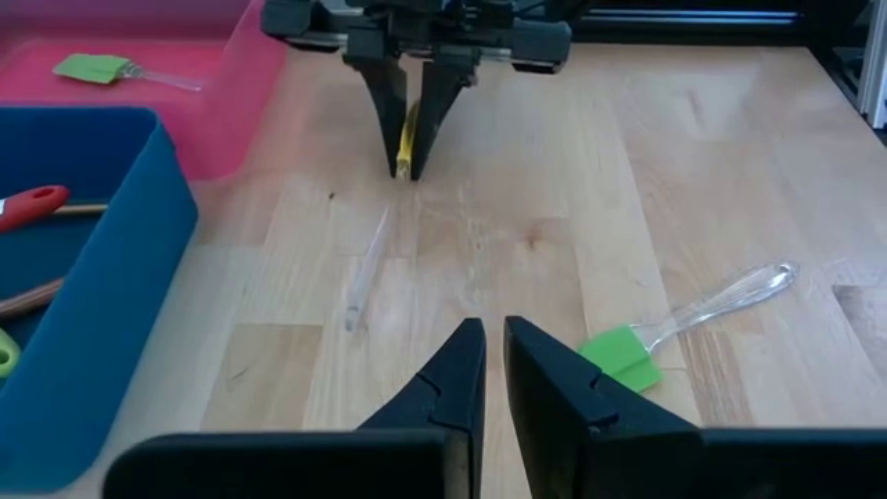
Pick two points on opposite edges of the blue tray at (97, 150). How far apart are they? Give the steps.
True span ≈ 17.6 cm
Edge pixels: (98, 108), (98, 453)
Span in pixels = 453 - 108 = 345 px
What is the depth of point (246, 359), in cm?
22.6
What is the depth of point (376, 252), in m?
0.263
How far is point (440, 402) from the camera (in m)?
0.065
